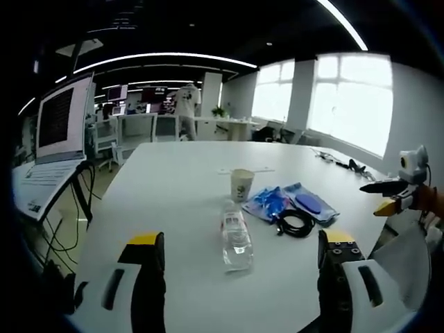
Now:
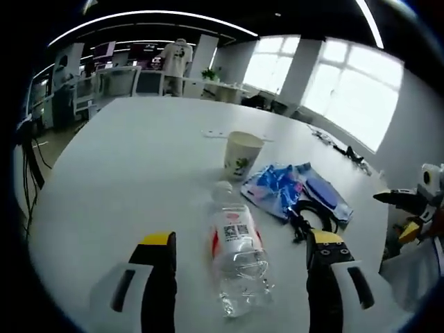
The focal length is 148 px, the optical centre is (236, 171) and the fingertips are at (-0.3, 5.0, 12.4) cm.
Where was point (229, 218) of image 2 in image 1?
[228, 215]
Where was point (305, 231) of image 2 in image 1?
[286, 228]
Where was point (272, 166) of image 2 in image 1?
[266, 189]
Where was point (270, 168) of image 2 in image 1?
[265, 191]
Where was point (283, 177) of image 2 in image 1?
[271, 195]
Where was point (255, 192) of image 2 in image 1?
[250, 206]
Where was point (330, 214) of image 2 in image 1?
[312, 217]
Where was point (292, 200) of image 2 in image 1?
[278, 209]
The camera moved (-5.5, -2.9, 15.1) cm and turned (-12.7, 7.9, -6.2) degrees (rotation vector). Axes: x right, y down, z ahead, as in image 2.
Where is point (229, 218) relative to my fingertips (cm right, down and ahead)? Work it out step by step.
Match in image 1: (228, 215)
Lens distortion: small
Without the rotation = (228, 215) rotated by (12.7, -7.9, 6.2) degrees = (205, 179)
Disparity in y = 179 - 218 = -39 px
Pixels from centre = 179 - 171 = 8 px
Depth = (focal length * move down - pixels from centre * move ahead) / disparity = (148 * (-2.9) - 8 * 15.1) / (-39) = (-429.2 - 120.8) / (-39) = -550 / (-39) = 14.1 cm
Right of the camera: about -0.7 cm
Down from the camera: about 4.7 cm
From the fingertips = (right, down, depth) - fingertips = (-0.7, 4.7, 14.1) - (-0.3, 5.0, 12.4) = (-0.4, -0.3, 1.7) cm
Between the fingers? no
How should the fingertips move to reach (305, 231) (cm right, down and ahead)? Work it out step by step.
Match in image 1: (286, 228)
Lens distortion: too large to triangulate
Estimated depth: about 21.3 cm
Right of the camera: about 11.6 cm
Down from the camera: about 10.1 cm
From the fingertips = (right, down, depth) - fingertips = (11.6, 10.1, 21.3) - (-0.3, 5.0, 12.4) = (11.9, 5.1, 8.9) cm
Between the fingers? no
